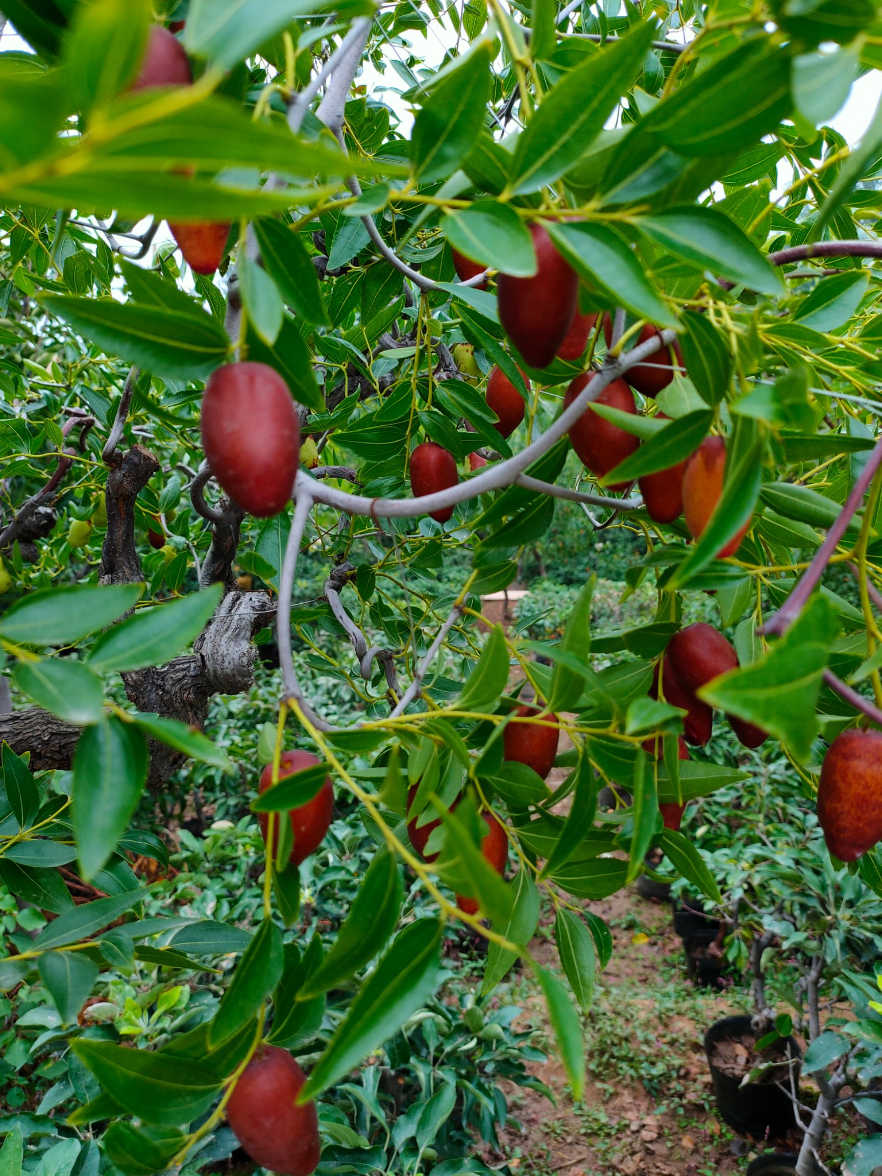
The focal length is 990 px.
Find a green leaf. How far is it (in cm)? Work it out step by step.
Position in the image: (146, 334)
Edge pixels: (40, 301), (223, 358)
Size in the image = √((223 − 40)² + (358 − 301)²) = 192 px
Physical size ≈ 5.6 cm
Depth = focal length × physical size / size in the image = 990 × 5.6 / 192 = 28.9 cm
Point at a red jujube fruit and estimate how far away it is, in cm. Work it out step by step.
Position in the image: (252, 436)
Edge pixels: (238, 364), (266, 517)
Size in the image = √((266 − 238)² + (517 − 364)²) = 156 px
Physical size ≈ 4.4 cm
Depth = focal length × physical size / size in the image = 990 × 4.4 / 156 = 27.9 cm
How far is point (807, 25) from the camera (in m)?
0.248
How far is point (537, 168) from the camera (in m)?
0.280
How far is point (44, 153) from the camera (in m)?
0.184
